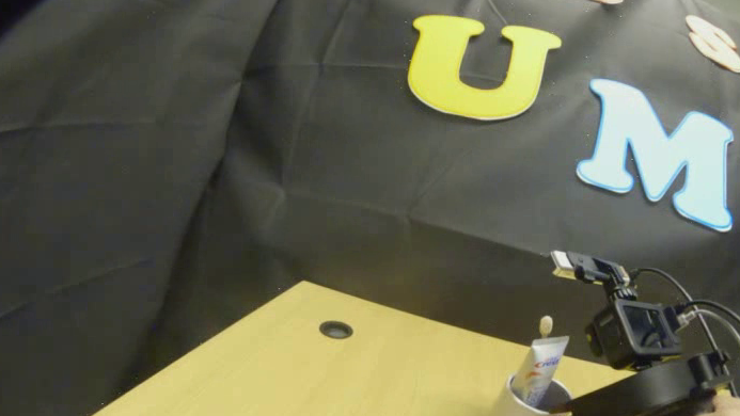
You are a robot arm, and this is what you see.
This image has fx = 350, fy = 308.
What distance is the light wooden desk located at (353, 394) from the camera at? 38.5cm.
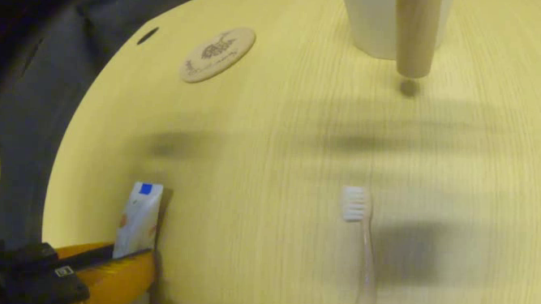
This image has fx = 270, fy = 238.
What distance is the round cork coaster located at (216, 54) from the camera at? 26.7cm.
